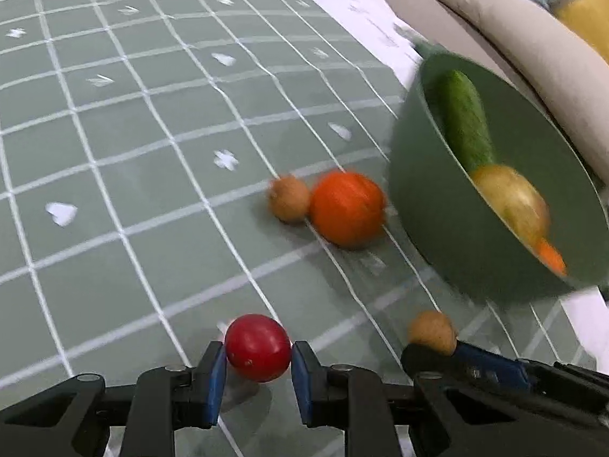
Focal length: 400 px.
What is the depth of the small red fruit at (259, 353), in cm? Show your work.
True size ≈ 2.8 cm
Opposite edges: (242, 316), (273, 380)
Size in pixels = √((273 − 242)² + (380 − 316)²) = 71 px
Depth = focal length × true size ÷ size in pixels = 400 × 2.8 ÷ 71 = 15.8 cm
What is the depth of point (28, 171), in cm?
19.1
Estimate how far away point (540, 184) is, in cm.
28.3
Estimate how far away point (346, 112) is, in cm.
29.5
